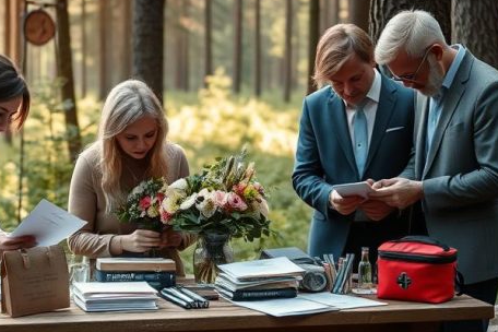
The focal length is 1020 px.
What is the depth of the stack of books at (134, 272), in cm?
423.8
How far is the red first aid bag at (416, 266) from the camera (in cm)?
408.2
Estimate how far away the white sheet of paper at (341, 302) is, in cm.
407.0
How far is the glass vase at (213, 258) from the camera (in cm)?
439.1
